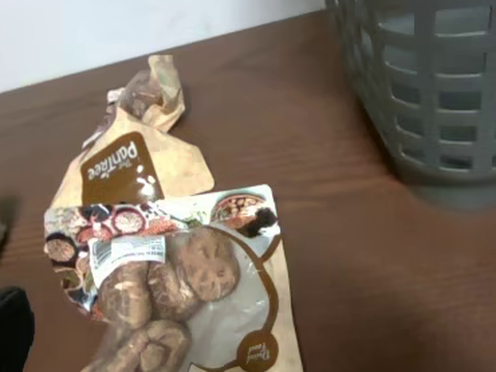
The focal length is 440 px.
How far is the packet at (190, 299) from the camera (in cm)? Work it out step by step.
Real size ≈ 12.8 cm
Edges: (79, 310), (289, 290)
Apparent size = √((289 − 79)² + (310 − 290)²) = 211 px
Depth = focal length × real size ÷ apparent size = 440 × 12.8 ÷ 211 = 26.7 cm
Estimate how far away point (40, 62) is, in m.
0.639
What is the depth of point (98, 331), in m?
0.290
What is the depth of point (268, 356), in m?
0.237
